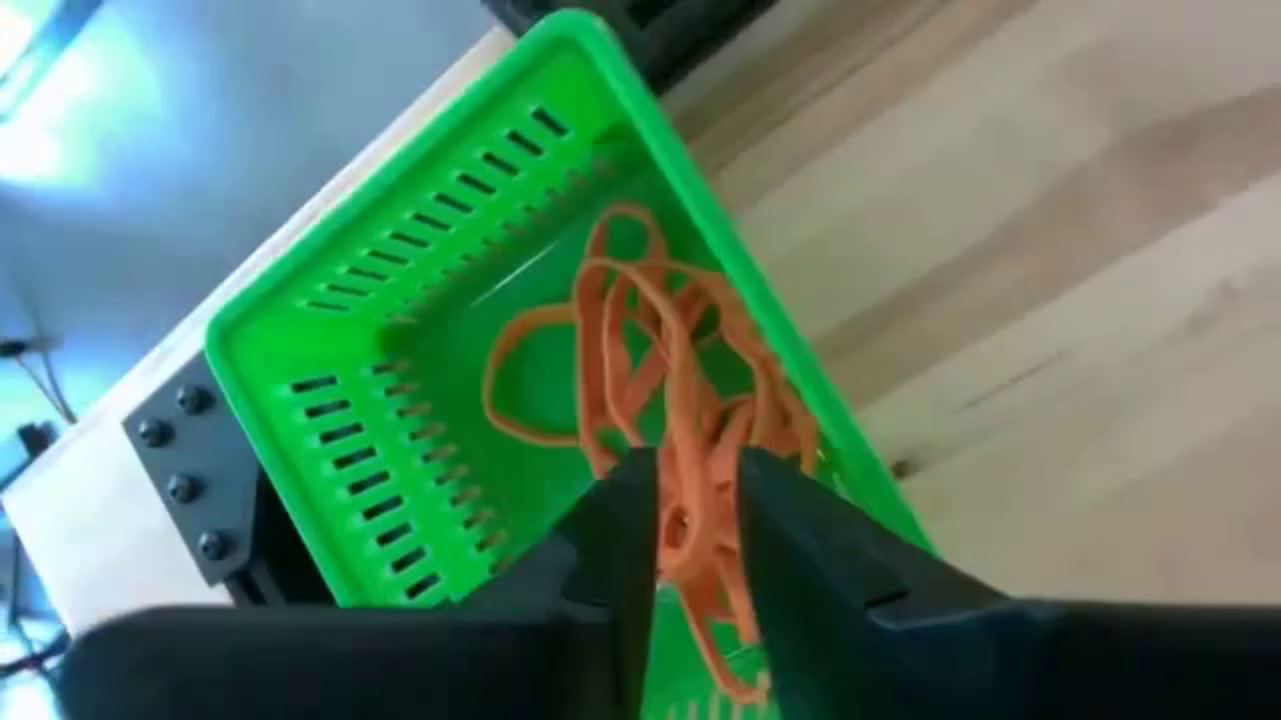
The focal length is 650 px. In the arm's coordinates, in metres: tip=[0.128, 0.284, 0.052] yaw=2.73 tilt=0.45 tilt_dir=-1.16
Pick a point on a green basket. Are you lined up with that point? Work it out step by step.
Green basket: at (353, 337)
Going straight down, the gripper lands at: (753, 437)
Error right in the image ≈ -0.101 m
Error up in the image ≈ 0.024 m
Image right, in the arm's axes = (cos(yaw), sin(yaw)) = (cos(2.73), sin(2.73)) = (-0.916, 0.400)
Image up, in the arm's axes = (-sin(yaw), cos(yaw)) = (-0.400, -0.916)
Move = error right · image right + error up · image up = -0.101 · (-0.916, 0.400) + 0.024 · (-0.400, -0.916) = (0.083, -0.062) m
New position = tip + move = (0.128, 0.284) + (0.083, -0.062) = (0.211, 0.222) m
Distance to move = √(0.083² + (-0.062)²) = 0.104 m
Lined up (within 0.02 m)? 0.104 ≥ 0.02, so no
